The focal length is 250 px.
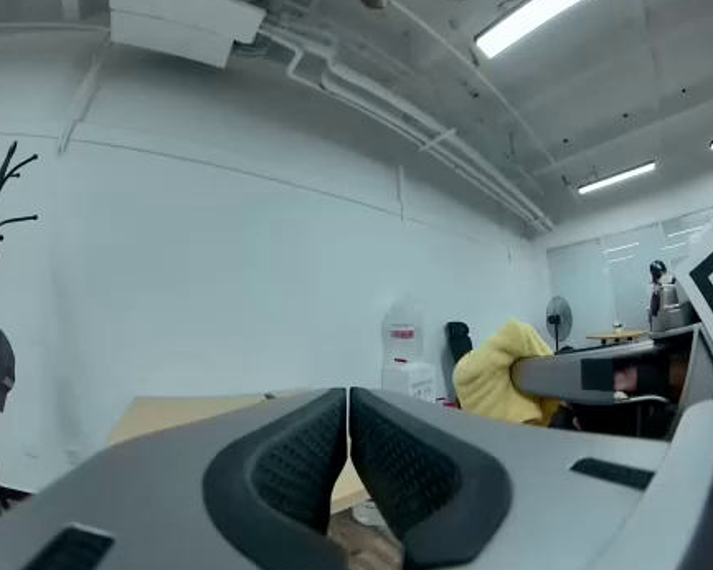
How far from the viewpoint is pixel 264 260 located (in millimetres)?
1706

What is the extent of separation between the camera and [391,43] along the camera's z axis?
7.007ft

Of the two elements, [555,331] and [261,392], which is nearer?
[261,392]

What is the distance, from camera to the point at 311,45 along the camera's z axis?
4.575ft

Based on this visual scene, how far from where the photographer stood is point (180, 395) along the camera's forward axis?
4.152 ft

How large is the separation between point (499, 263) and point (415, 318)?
103.61 inches

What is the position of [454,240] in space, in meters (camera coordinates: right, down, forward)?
(1.288, -0.574, 3.131)

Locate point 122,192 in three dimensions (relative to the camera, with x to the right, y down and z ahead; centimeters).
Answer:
(-150.1, -57.0, 118.6)

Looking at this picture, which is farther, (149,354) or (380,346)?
(380,346)

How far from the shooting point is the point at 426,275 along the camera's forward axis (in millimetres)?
2685

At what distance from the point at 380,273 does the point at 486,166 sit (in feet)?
6.531

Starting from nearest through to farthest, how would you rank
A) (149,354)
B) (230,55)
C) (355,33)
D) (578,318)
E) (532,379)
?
(532,379)
(149,354)
(230,55)
(355,33)
(578,318)

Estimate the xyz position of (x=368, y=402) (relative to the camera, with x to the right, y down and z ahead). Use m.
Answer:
(0.005, 0.049, 0.101)

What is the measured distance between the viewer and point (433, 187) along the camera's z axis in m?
3.055

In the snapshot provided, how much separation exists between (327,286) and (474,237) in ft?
8.425

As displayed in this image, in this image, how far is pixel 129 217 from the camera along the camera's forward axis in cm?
120.9

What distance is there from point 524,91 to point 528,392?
4.384 meters

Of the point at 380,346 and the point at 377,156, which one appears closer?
the point at 380,346

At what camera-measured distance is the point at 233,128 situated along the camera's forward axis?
5.471ft

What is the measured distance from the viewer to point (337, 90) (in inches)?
67.51

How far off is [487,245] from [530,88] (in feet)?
8.077

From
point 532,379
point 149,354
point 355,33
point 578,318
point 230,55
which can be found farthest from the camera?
point 578,318

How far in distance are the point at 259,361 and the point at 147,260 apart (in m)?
0.964
